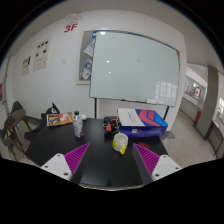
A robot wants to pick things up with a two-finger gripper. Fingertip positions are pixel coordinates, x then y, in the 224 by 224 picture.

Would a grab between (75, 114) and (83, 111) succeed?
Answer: No

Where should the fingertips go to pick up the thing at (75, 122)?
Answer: [[71, 116], [82, 115]]

